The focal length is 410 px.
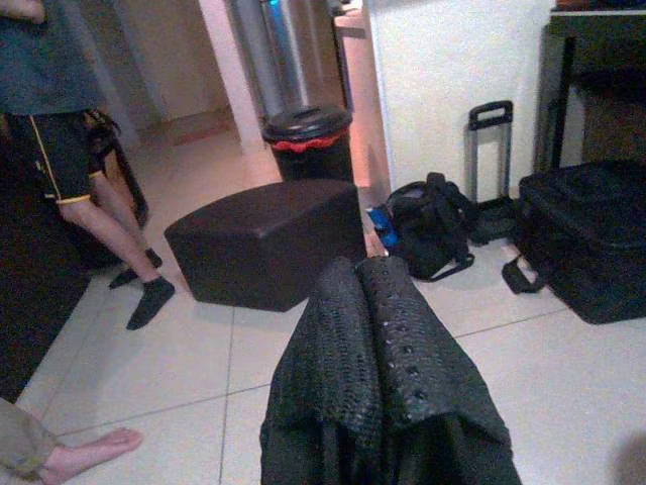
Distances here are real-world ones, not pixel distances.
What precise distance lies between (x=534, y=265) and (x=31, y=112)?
4.966 ft

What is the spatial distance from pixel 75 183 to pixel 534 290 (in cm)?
139.1

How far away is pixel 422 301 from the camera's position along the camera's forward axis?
76 millimetres

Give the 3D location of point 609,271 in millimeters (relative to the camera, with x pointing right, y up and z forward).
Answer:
(648, -68, 937)

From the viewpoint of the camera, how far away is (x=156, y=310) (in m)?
1.340

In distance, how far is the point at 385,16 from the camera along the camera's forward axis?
114.4cm

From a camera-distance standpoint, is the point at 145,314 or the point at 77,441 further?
the point at 145,314

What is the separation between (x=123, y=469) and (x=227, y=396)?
26.7 cm

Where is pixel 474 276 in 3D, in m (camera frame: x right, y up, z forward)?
(0.444, -0.104, 1.228)

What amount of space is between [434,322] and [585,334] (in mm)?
1117

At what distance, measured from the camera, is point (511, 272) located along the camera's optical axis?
3.863 feet

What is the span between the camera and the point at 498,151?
1353mm

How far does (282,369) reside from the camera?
0.231 feet

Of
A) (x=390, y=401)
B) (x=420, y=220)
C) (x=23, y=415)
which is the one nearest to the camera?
(x=390, y=401)

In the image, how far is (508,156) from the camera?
134.3cm

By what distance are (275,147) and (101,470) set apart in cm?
106.6

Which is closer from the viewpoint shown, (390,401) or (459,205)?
(390,401)

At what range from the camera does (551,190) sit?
1133 millimetres

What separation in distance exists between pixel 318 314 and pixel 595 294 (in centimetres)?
112.0

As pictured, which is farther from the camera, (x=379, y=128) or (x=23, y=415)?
(x=379, y=128)

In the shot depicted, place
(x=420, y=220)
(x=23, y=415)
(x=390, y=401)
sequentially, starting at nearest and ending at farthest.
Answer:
(x=390, y=401) → (x=23, y=415) → (x=420, y=220)

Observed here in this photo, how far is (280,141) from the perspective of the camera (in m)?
1.448

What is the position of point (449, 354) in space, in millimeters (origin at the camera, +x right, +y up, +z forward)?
(20, -19, 68)
